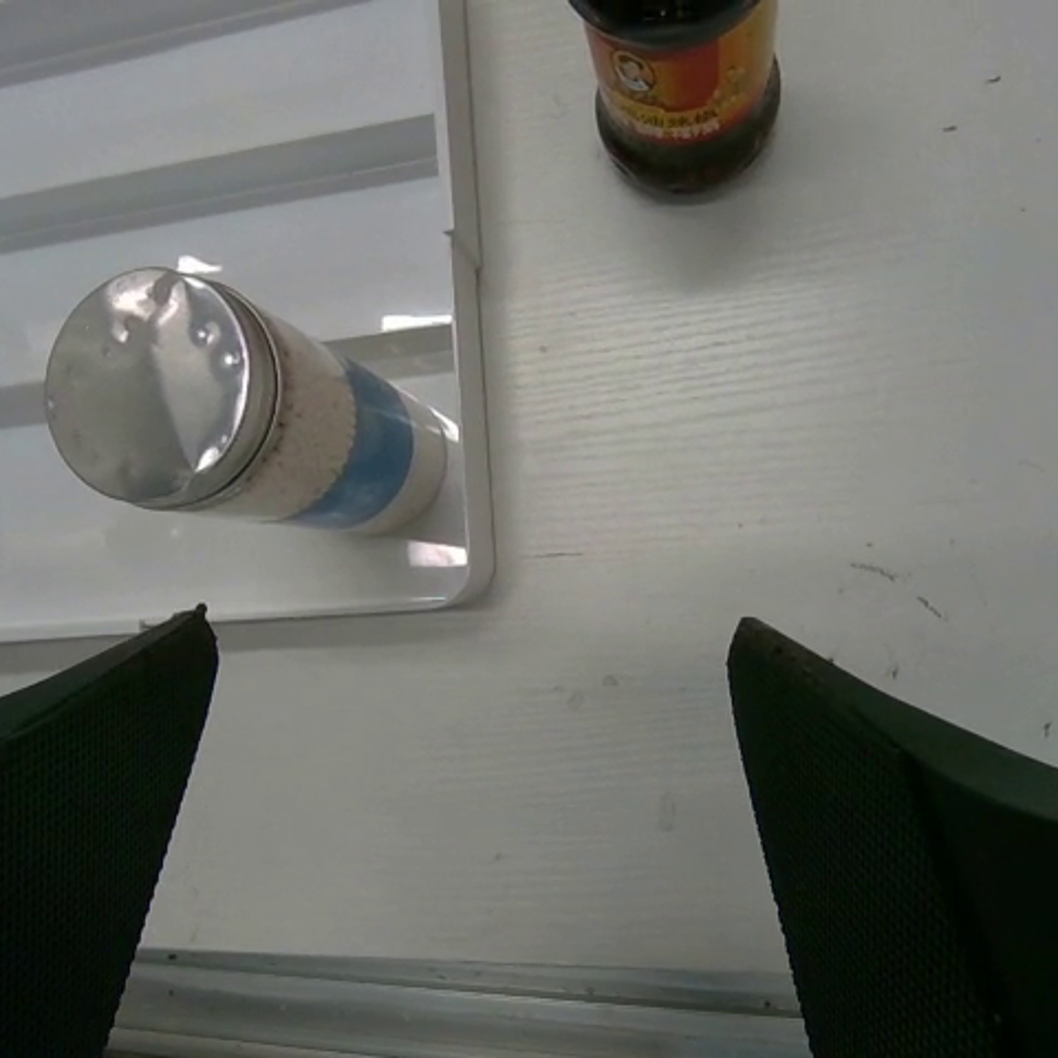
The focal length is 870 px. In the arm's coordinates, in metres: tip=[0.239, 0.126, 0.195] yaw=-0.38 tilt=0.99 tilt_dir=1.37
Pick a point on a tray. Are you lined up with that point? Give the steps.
Tray: pixel (47, 148)
Where the gripper would land if lowered vertically: (615, 624)
Offset right in the image ≈ -0.257 m
Offset up in the image ≈ 0.213 m
Image right, in the arm's axes = (cos(yaw), sin(yaw)) = (cos(-0.38), sin(-0.38)) = (0.929, -0.371)
Image up, in the arm's axes = (-sin(yaw), cos(yaw)) = (0.371, 0.929)
Move = offset right × image right + offset up × image up = -0.257 × (0.929, -0.371) + 0.213 × (0.371, 0.929) = (-0.160, 0.293) m
New position = tip + move = (0.239, 0.126) + (-0.160, 0.293) = (0.079, 0.419) m
Distance to move = √((-0.160)² + 0.293²) = 0.334 m
Lined up (within 0.02 m)? 0.334 ≥ 0.02, so no
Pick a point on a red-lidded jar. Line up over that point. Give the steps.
Red-lidded jar: pixel (688, 67)
Where the gripper would land if lowered vertically: (615, 624)
Offset right in the image ≈ 0.034 m
Offset up in the image ≈ 0.161 m
Image right, in the arm's axes = (cos(yaw), sin(yaw)) = (cos(-0.38), sin(-0.38)) = (0.929, -0.371)
Image up, in the arm's axes = (-sin(yaw), cos(yaw)) = (0.371, 0.929)
Move = offset right × image right + offset up × image up = 0.034 × (0.929, -0.371) + 0.161 × (0.371, 0.929) = (0.091, 0.137) m
New position = tip + move = (0.239, 0.126) + (0.091, 0.137) = (0.330, 0.263) m
Distance to move = √(0.091² + 0.137²) = 0.164 m
Lined up before the move (within 0.02 m)? 0.164 ≥ 0.02, so no
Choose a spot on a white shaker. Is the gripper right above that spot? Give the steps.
White shaker: pixel (188, 402)
Where the gripper would land if lowered vertically: (615, 624)
Offset right in the image ≈ -0.077 m
Offset up in the image ≈ 0.052 m
Image right, in the arm's axes = (cos(yaw), sin(yaw)) = (cos(-0.38), sin(-0.38)) = (0.929, -0.371)
Image up, in the arm's axes = (-sin(yaw), cos(yaw)) = (0.371, 0.929)
Move = offset right × image right + offset up × image up = -0.077 × (0.929, -0.371) + 0.052 × (0.371, 0.929) = (-0.052, 0.077) m
New position = tip + move = (0.239, 0.126) + (-0.052, 0.077) = (0.187, 0.203) m
Distance to move = √((-0.052)² + 0.077²) = 0.093 m
Lined up (within 0.02 m)? 0.093 ≥ 0.02, so no
